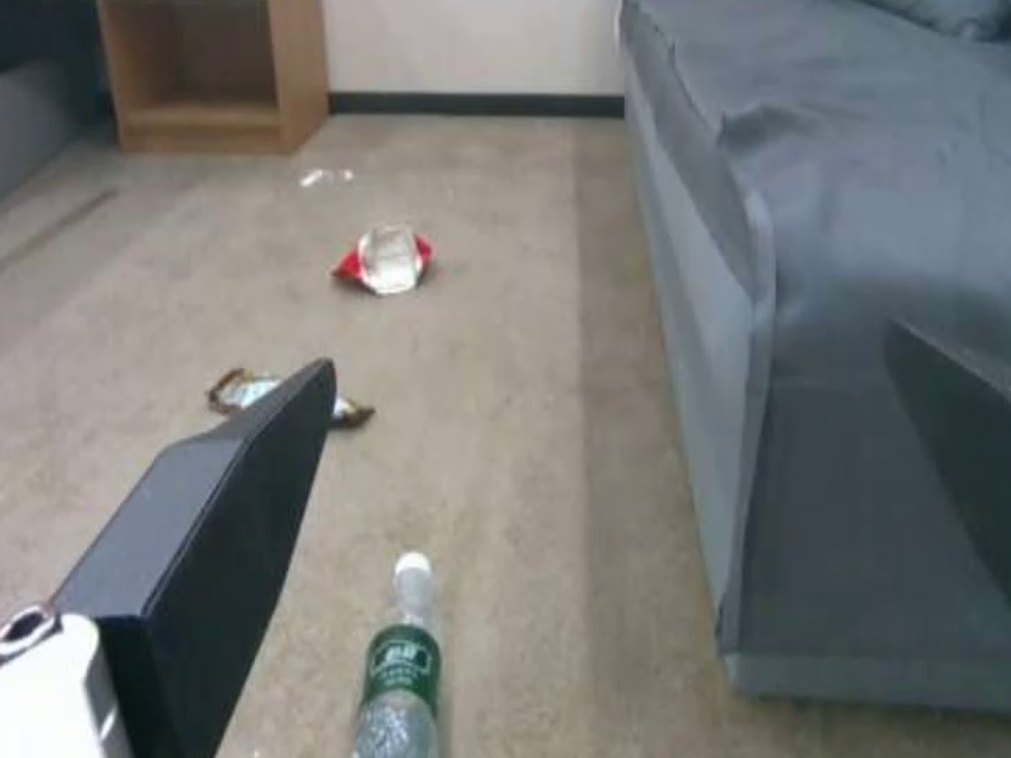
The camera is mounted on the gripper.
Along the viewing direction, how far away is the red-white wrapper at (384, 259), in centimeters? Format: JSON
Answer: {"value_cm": 109.8}
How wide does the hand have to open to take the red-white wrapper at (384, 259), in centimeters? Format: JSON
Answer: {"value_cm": 11.1}
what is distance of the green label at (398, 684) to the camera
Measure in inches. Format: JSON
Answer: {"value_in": 18.9}
